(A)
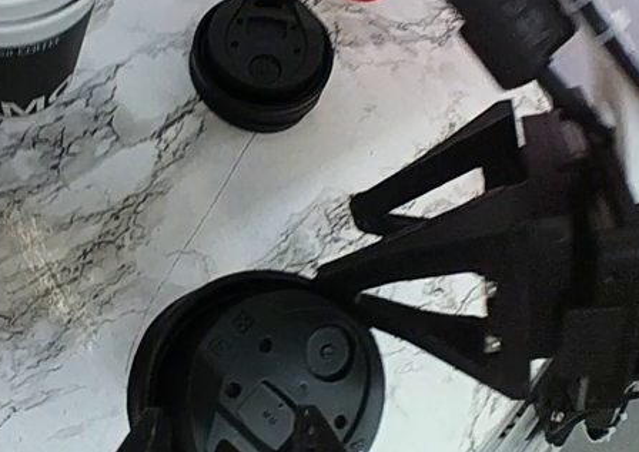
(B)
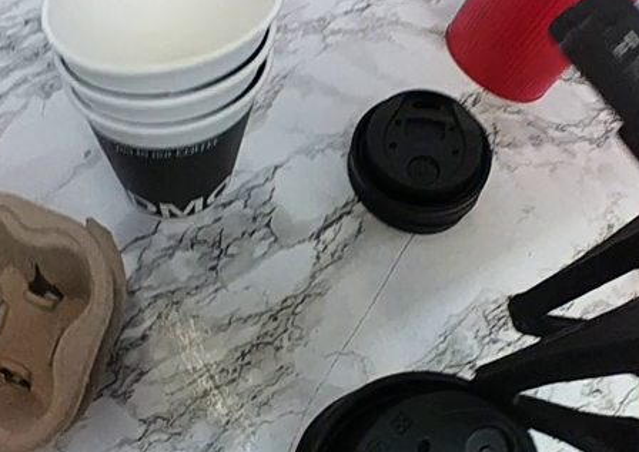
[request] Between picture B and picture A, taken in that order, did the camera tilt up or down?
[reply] down
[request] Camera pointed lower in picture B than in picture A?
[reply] no
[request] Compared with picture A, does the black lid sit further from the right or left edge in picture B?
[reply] left
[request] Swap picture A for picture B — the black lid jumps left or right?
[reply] right
